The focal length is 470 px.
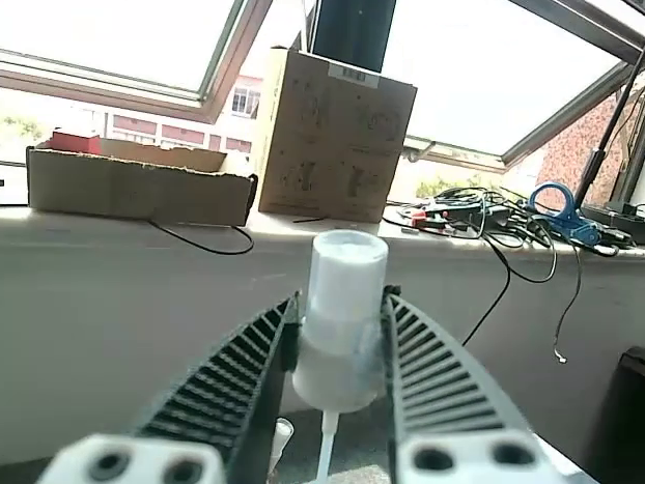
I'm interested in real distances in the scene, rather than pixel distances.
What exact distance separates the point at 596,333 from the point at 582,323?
0.077 m

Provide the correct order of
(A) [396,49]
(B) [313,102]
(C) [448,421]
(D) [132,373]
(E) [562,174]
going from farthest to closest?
1. (E) [562,174]
2. (A) [396,49]
3. (B) [313,102]
4. (D) [132,373]
5. (C) [448,421]

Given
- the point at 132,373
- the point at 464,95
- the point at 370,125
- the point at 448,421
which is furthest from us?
the point at 464,95

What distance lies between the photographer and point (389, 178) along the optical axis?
614mm

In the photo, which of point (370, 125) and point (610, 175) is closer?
point (370, 125)

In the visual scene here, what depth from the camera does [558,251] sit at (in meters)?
0.755

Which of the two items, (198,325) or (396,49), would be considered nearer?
(198,325)

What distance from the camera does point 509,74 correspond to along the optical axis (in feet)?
3.561

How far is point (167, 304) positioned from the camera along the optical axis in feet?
1.603

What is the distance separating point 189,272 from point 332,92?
0.258 metres

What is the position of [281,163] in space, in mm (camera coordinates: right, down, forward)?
(-47, -91, 541)

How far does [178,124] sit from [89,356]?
61.7 cm

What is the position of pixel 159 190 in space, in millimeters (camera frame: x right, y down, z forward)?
(-141, -45, 403)

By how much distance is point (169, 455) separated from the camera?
7.5cm

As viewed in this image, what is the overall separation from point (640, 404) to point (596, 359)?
10.89 inches

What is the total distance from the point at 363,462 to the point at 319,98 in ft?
1.423

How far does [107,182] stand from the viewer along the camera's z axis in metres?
0.392

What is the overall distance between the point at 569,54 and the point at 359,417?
3.098 ft

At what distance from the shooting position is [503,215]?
0.769 metres

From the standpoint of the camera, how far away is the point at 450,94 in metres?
1.102

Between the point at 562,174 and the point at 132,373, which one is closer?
the point at 132,373

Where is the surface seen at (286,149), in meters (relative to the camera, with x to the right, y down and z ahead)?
(-0.041, -0.106, 0.538)

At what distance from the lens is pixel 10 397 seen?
0.435 metres
